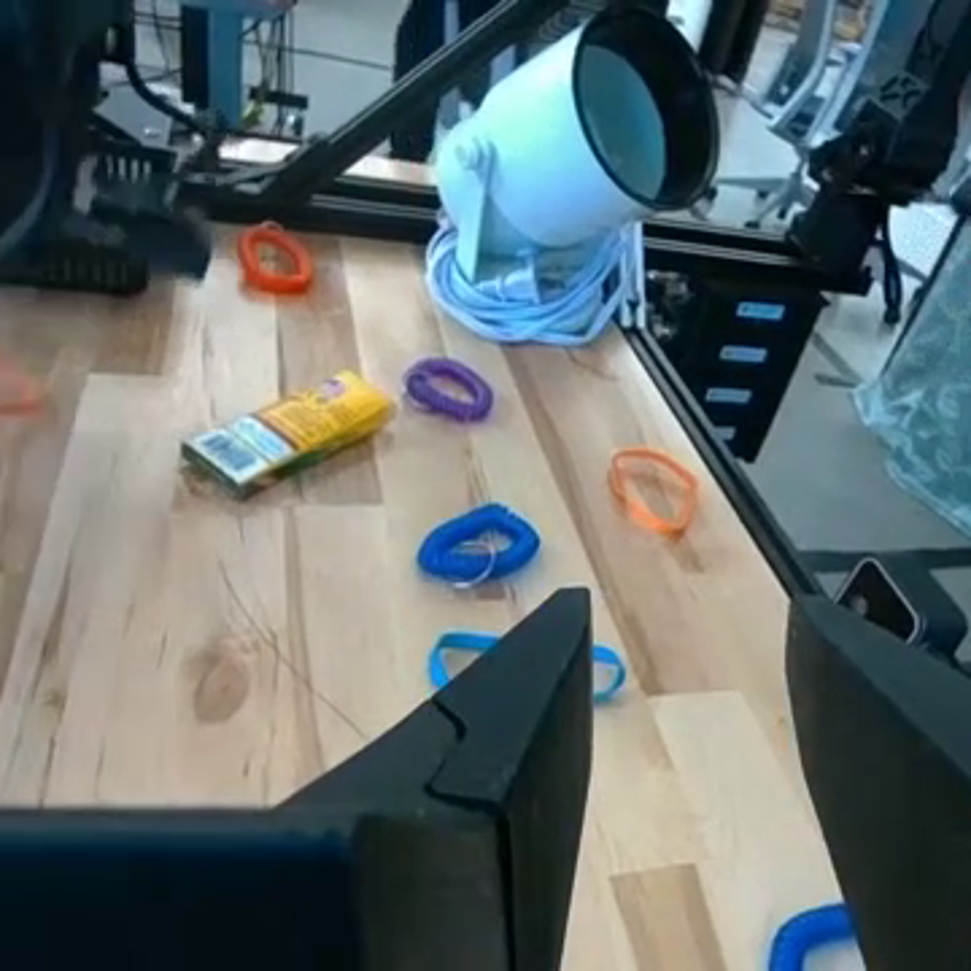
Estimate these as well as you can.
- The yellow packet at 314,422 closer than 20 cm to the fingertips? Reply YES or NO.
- NO
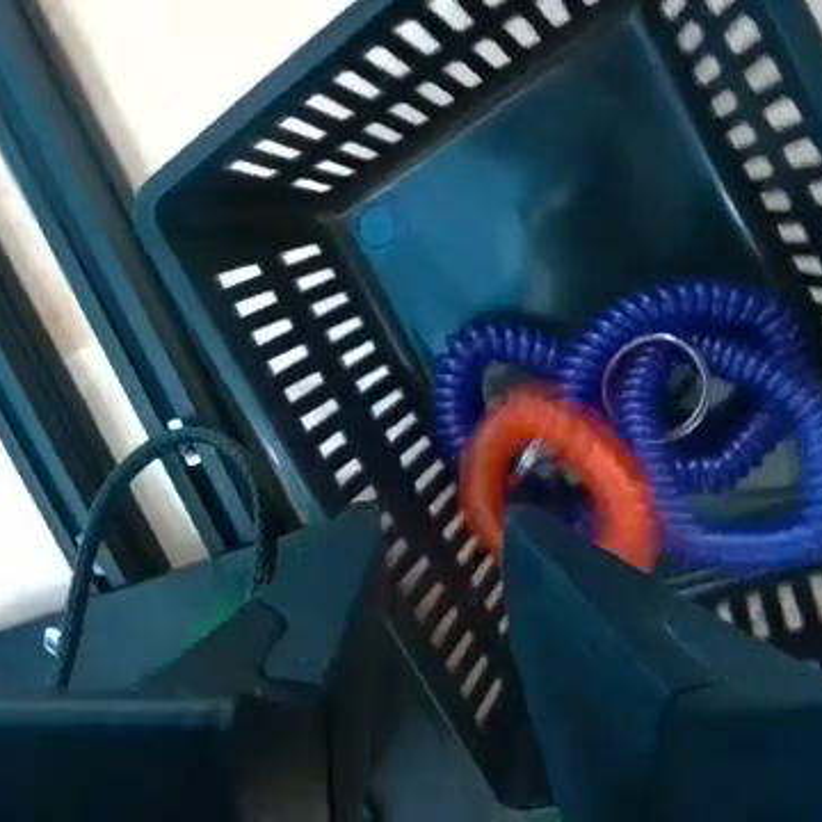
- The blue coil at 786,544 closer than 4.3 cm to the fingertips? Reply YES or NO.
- NO
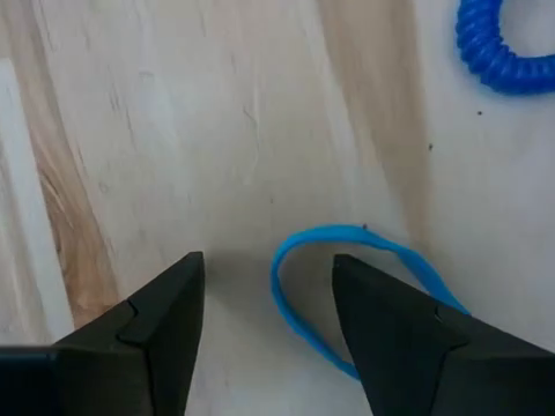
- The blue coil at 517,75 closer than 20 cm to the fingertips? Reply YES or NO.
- YES
